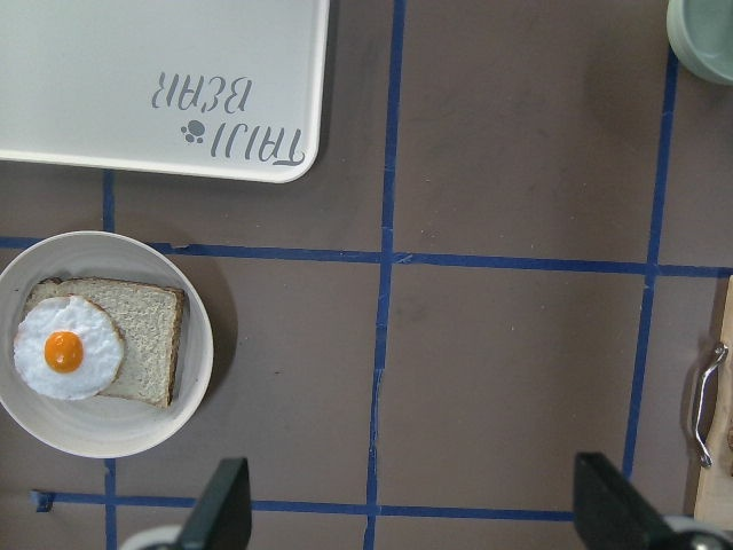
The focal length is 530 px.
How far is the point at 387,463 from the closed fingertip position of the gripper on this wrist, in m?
0.355

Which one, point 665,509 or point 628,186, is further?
point 665,509

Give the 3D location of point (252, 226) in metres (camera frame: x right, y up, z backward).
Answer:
(-0.106, 0.039, -0.465)

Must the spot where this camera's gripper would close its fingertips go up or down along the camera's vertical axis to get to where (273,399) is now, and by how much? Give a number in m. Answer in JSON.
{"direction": "down", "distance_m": 0.057}

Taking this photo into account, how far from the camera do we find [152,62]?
1.468ft

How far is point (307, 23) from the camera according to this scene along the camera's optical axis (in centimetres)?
44.4

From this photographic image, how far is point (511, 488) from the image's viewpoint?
0.498m

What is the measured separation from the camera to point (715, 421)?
0.486 metres

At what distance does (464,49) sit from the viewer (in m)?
0.449

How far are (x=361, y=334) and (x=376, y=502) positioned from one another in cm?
16.3

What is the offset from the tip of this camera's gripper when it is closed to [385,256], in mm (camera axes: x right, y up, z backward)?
(0, 73, -310)

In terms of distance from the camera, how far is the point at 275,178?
0.452m

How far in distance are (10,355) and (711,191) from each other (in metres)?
0.633

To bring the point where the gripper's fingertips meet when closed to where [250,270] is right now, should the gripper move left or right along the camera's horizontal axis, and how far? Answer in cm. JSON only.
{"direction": "left", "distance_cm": 12.0}

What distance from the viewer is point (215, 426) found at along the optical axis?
487mm

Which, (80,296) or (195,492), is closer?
(80,296)

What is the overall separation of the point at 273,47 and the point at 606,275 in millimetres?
352

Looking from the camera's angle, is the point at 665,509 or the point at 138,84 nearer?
the point at 138,84

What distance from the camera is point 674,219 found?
18.43 inches

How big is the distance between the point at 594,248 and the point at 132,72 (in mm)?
429

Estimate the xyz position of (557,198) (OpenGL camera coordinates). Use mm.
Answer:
(162, 64, -465)

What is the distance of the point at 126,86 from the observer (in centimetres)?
45.0

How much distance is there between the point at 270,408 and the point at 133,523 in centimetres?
17.5

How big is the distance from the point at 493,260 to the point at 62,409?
40.9 cm

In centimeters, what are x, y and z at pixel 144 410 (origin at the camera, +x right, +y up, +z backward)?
(-20.7, -12.6, -47.9)
